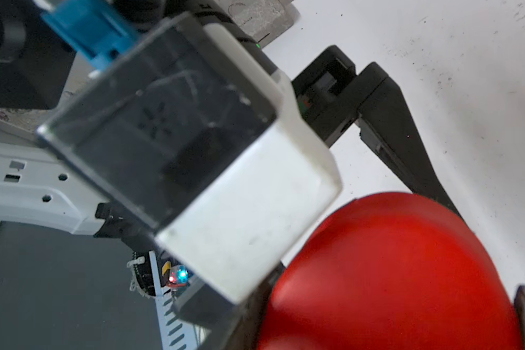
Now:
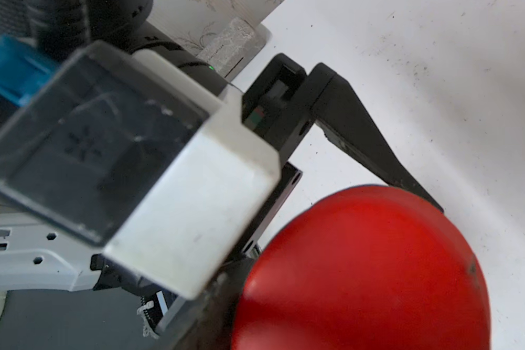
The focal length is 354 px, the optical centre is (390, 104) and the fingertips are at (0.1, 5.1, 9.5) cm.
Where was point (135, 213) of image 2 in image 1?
[195, 203]
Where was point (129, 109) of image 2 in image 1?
[207, 91]
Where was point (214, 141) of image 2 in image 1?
[285, 139]
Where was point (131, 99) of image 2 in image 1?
[211, 81]
